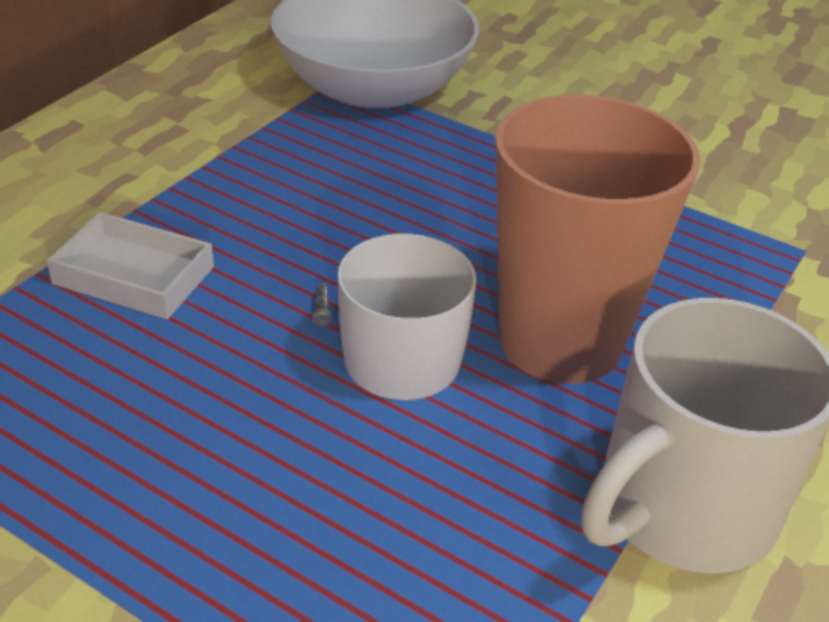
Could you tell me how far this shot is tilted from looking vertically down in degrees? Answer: 50 degrees
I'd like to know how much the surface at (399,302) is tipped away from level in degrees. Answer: 84 degrees
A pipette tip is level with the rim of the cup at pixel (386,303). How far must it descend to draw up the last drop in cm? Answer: 5 centimeters
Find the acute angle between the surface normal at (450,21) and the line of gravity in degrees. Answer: 67 degrees
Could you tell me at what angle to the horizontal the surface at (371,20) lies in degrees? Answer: 54 degrees
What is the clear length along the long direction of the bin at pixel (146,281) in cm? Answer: 6 centimeters
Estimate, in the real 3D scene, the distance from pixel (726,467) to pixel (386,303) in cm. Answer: 20 centimeters
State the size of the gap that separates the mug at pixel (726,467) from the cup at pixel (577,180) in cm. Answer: 3 centimeters
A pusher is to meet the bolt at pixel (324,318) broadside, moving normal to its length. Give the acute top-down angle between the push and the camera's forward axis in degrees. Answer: 87 degrees
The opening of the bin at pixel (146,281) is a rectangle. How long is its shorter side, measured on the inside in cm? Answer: 4 centimeters
